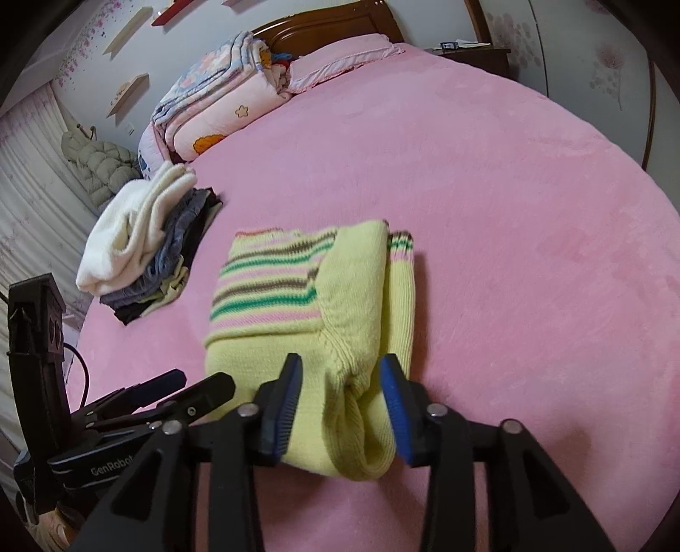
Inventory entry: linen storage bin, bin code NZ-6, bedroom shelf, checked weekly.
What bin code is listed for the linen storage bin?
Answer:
NZ-6
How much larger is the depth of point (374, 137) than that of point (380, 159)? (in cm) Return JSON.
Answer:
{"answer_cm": 5.0}
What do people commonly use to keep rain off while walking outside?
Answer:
An umbrella
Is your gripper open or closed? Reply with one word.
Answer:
Open
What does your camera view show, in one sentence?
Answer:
My gripper is reaching toward folded clothing on a pink bed in a bedroom.
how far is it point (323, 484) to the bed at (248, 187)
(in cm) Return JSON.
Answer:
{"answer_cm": 50.8}
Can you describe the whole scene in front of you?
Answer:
I'm looking at a bedroom with a large bed covered in pink, and a folded yellow knit garment with striped trim lies right in front of my gripper. A stack of folded clothes with a white item on top sits to the left, and folded bedding and a pillow are near the wooden headboard. There are curtains on the left and small shelves on the wall.
